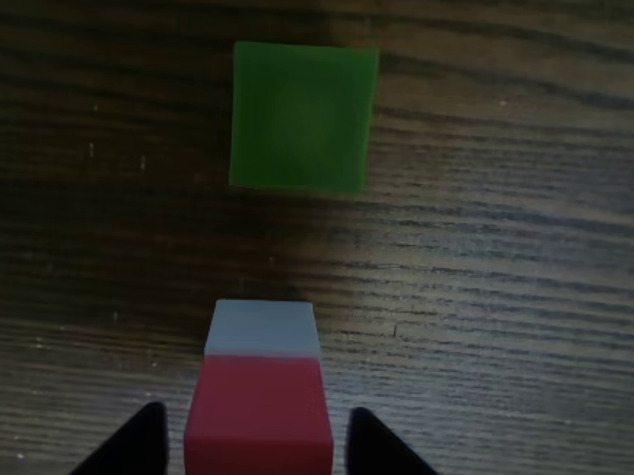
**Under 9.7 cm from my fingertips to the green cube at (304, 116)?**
yes

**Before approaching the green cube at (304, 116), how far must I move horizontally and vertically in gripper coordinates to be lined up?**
right 0.3 in and up 2.4 in

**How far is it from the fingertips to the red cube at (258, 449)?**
0.7 in

